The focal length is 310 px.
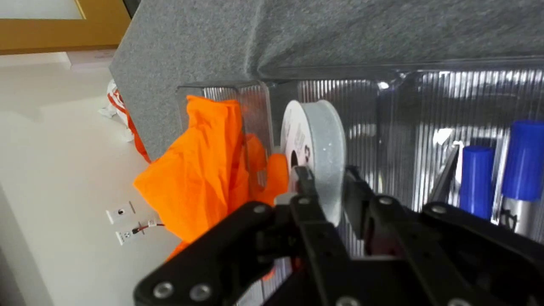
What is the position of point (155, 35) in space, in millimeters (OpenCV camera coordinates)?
(-166, -168, 439)

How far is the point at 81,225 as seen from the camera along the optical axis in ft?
4.494

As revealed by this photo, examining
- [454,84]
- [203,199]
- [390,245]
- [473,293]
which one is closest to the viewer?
[473,293]

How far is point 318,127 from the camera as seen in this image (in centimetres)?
18.3

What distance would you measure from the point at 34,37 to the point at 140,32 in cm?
119.3

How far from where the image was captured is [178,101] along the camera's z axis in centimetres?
43.2

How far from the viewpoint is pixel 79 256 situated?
52.62 inches

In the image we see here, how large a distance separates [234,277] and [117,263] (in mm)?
1560

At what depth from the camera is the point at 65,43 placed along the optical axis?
137.4 cm

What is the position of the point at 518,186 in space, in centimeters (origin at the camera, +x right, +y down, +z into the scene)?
(14.5, 1.9, 18.5)

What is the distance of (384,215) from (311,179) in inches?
1.68

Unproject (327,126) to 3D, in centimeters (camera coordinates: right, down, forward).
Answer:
(3.2, -1.6, 18.4)

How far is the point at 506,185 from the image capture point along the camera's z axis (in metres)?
0.194

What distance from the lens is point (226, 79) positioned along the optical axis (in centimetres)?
37.1

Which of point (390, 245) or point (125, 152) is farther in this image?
point (125, 152)

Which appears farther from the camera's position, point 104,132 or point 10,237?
point 104,132

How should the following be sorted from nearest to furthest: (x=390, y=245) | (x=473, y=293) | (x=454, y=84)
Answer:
1. (x=473, y=293)
2. (x=390, y=245)
3. (x=454, y=84)

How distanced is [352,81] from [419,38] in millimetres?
59

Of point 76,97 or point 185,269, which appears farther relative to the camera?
point 76,97

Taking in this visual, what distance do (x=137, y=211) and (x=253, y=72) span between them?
1.406 m

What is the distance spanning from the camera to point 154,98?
475 mm

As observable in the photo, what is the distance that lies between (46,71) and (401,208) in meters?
1.764

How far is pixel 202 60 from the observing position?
0.389 metres
